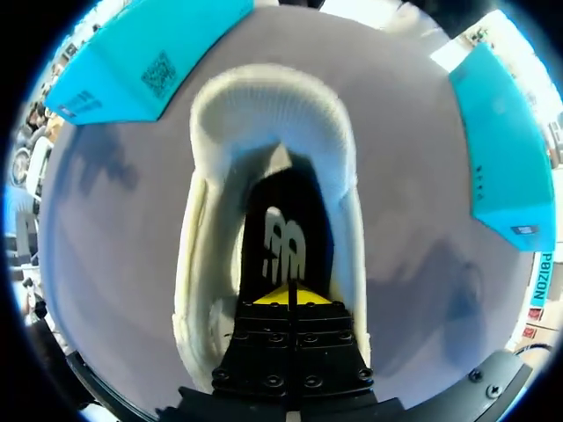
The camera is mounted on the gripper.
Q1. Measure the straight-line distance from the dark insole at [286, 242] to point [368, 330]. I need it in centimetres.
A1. 13 centimetres

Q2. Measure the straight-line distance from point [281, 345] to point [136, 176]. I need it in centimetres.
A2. 21 centimetres

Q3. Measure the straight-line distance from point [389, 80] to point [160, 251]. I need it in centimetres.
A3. 33 centimetres

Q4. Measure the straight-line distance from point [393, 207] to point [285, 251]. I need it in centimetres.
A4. 11 centimetres

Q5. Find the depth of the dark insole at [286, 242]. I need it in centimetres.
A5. 13 centimetres

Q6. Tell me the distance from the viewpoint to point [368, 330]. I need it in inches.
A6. 6 inches

